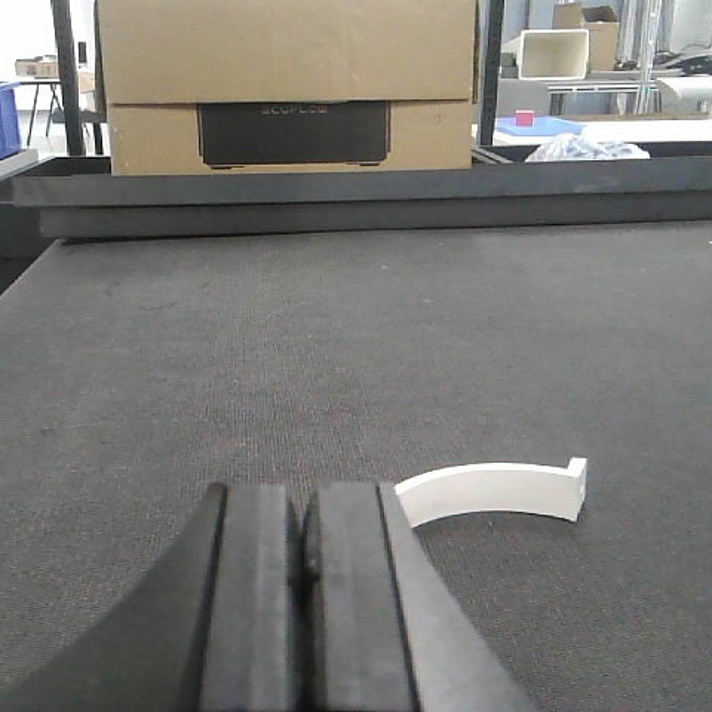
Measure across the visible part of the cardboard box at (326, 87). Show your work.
Real span ≈ 44.2 cm
Edge pixels: (106, 87), (470, 87)
Span in the image = 470 - 106 = 364 px
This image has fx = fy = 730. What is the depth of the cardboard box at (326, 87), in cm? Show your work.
Depth = focal length × real span / span in the image = 730 × 44.2 / 364 = 88.6 cm
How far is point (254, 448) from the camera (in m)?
0.44
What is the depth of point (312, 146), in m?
0.91
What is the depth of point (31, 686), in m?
0.07
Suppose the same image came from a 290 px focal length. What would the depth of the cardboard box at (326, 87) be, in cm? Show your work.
Depth = focal length × real span / span in the image = 290 × 44.2 / 364 = 35.2 cm
